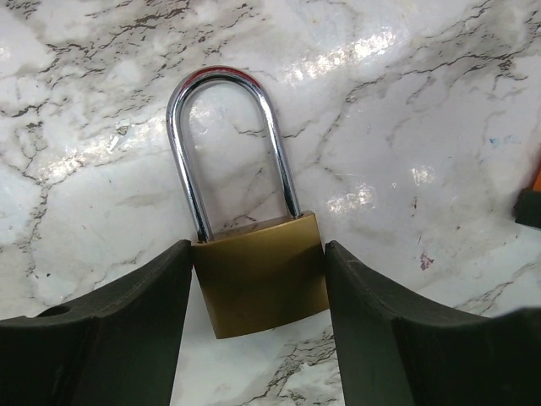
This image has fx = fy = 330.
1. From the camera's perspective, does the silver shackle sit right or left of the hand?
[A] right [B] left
[B]
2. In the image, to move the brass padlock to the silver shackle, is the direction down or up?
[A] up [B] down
[A]
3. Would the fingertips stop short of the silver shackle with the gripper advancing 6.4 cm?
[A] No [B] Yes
[A]
